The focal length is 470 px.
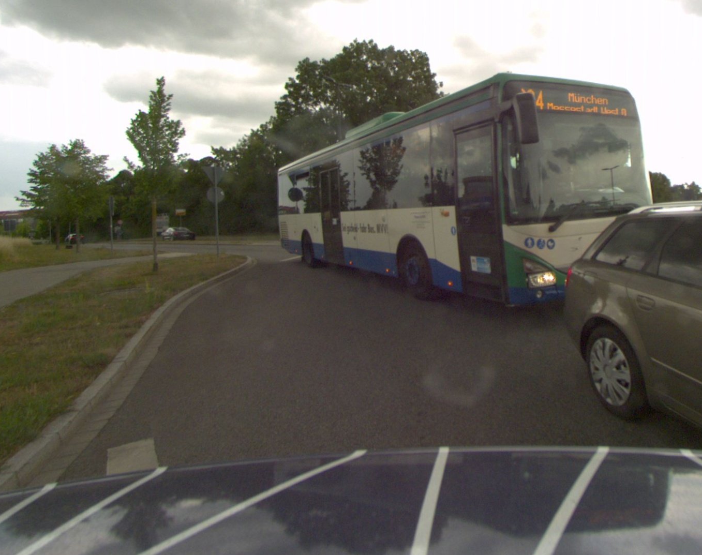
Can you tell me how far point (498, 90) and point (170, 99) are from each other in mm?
11164

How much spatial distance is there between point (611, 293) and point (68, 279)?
15905 mm

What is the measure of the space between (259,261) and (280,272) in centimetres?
446

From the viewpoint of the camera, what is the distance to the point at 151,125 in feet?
43.7

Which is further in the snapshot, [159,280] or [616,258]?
[159,280]

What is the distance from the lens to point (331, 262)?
36.9ft

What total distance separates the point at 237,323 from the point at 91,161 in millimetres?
24967

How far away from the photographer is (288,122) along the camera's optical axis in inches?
1476

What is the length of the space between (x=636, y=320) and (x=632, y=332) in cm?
8

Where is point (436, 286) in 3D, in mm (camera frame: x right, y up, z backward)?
(1241, -130, -6641)

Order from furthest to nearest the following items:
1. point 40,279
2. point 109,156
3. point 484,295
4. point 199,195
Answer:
1. point 199,195
2. point 109,156
3. point 40,279
4. point 484,295

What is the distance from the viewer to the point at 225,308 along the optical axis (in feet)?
30.2

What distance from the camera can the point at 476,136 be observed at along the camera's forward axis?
5.12 meters

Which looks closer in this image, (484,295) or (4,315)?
(484,295)

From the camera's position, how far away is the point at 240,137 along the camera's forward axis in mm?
57792

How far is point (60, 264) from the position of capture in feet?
73.2

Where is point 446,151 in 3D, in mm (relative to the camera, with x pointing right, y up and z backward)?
(1270, 1643, -5931)

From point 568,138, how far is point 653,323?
3.51 metres

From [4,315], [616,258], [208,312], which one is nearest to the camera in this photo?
[616,258]

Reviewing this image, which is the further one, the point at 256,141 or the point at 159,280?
the point at 256,141

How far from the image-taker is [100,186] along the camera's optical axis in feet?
91.7

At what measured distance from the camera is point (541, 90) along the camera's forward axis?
5.12 meters

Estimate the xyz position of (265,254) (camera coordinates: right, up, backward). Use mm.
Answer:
(-3446, 1069, -21426)
